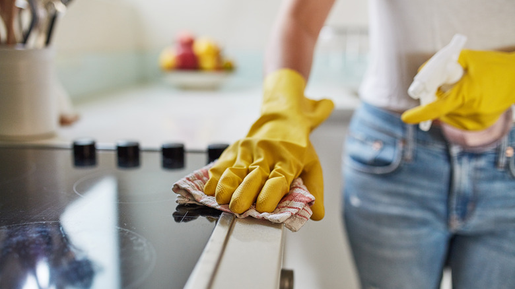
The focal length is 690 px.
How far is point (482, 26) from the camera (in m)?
1.184
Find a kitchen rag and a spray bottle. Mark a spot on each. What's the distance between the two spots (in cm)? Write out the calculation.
Kitchen rag: pixel (282, 213), depth ~ 86.7 cm
Spray bottle: pixel (438, 74), depth ~ 103.1 cm
Gap across the image ~ 30.6 cm
Depth gap = 103.1 - 86.7 = 16.4 cm
Distance = sqrt(gap across the image**2 + depth gap**2) = sqrt(30.6**2 + 16.4**2) = 34.7 cm
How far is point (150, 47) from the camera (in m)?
2.533
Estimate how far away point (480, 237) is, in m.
1.236
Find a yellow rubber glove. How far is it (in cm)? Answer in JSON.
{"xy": [273, 150], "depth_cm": 99.7}
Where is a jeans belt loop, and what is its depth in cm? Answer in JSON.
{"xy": [409, 142], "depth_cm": 125.3}
